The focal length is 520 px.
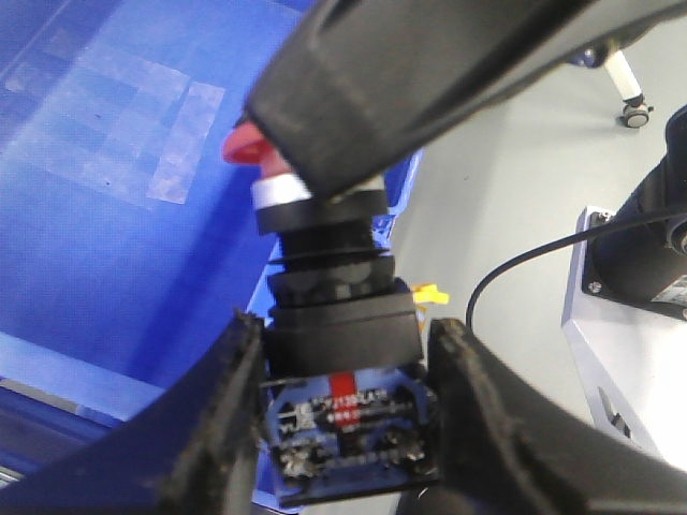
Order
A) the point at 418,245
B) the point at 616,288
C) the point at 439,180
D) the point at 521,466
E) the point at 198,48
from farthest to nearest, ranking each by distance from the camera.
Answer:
the point at 439,180 > the point at 418,245 > the point at 198,48 > the point at 616,288 > the point at 521,466

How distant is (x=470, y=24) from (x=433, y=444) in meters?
0.081

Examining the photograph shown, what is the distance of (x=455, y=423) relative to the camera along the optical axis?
96mm

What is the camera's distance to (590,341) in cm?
41.5

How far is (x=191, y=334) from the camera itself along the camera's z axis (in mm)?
384

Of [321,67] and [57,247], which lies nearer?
[321,67]

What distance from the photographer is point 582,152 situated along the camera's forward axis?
146.0 centimetres

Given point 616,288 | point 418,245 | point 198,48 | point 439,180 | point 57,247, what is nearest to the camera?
point 57,247

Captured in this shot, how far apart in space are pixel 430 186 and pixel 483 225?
173 millimetres

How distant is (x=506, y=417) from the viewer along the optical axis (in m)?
0.077

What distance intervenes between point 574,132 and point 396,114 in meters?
1.574

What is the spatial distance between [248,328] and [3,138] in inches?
16.43

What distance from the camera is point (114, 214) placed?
0.414 meters

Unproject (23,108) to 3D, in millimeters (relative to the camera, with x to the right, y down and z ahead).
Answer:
(-267, -104, 441)

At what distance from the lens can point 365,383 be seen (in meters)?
0.109

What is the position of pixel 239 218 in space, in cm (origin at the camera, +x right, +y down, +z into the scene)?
(-8.6, -1.3, 43.2)

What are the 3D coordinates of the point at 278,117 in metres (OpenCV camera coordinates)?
(-0.011, -0.019, 0.087)

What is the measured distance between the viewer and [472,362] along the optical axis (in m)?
0.094

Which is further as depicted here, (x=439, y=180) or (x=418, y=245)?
(x=439, y=180)

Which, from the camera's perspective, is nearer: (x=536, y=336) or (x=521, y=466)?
(x=521, y=466)

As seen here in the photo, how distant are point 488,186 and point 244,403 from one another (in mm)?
1372

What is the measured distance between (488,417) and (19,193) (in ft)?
1.407

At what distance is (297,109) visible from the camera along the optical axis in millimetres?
85
